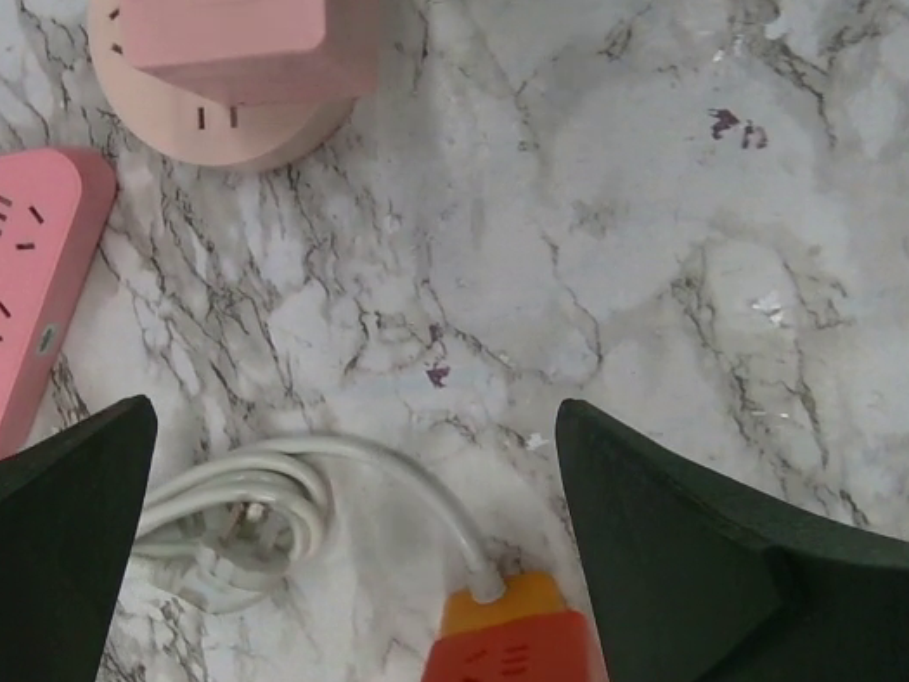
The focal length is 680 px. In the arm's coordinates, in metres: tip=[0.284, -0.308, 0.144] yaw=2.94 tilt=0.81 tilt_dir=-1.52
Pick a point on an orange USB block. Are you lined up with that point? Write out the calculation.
Orange USB block: at (515, 669)
Where the gripper would land if lowered vertically: (448, 349)
Offset right in the image ≈ 0.032 m
Offset up in the image ≈ -0.097 m
Image right, in the arm's axes = (cos(yaw), sin(yaw)) = (cos(2.94), sin(2.94)) = (-0.980, 0.200)
Image up, in the arm's axes = (-sin(yaw), cos(yaw)) = (-0.200, -0.980)
Move = offset right * image right + offset up * image up = 0.032 * (-0.980, 0.200) + (-0.097) * (-0.200, -0.980) = (-0.012, 0.101) m
Goal = tip + move = (0.284, -0.308) + (-0.012, 0.101) = (0.272, -0.207) m
Distance to move = sqrt((-0.012)^2 + 0.101^2) = 0.102 m
Lined up (within 0.02 m)? 0.102 >= 0.02, so no
